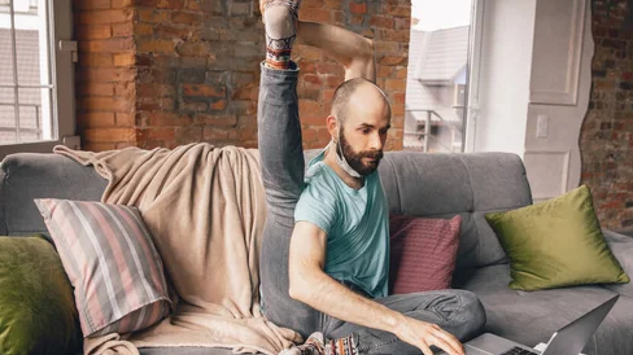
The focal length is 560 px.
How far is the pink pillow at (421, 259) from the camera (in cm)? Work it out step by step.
Endpoints: (425, 217), (425, 291)
Physical span ≈ 25.4 cm
Span in the image = 291 - 217 = 74 px
Distance from the camera = focal length × physical span / span in the image = 560 × 25.4 / 74 = 192.2 cm
